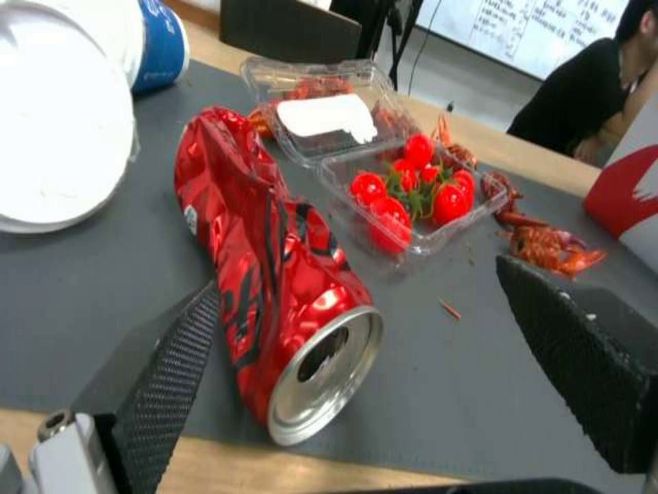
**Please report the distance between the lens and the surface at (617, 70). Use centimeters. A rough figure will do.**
Its depth is about 143 centimeters.

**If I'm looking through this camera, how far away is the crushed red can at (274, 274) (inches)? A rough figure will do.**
I'd estimate 5 inches.

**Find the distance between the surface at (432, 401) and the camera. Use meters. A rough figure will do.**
Approximately 0.17 meters.

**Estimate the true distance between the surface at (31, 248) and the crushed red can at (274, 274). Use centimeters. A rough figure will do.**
Around 13 centimeters, point to point.

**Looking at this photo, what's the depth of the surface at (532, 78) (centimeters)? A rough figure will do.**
246 centimeters, roughly.

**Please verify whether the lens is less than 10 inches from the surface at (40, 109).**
Yes.

